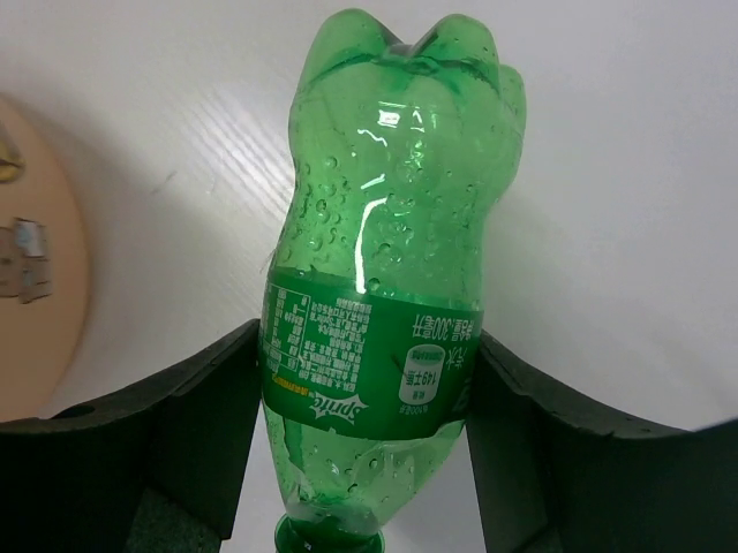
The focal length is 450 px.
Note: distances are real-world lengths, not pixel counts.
Pixel (595,326) lies at a distance from pixel (409,123) of about 15.1 cm.
The vector from pixel (339,303) to pixel (38,326) has a length of 14.5 cm.
From the look of it, pixel (409,123) is 10.1 cm from the camera.
Along the optical axis, pixel (38,326) lies beyond pixel (339,303) by 7.2 cm.
Taking depth into account, pixel (177,218) and pixel (113,471) are 16.7 cm apart.
Of pixel (595,326) and pixel (106,472), the one farther from the camera is pixel (595,326).
Measured from the camera, the farther of pixel (113,471) and pixel (177,218) is pixel (177,218).
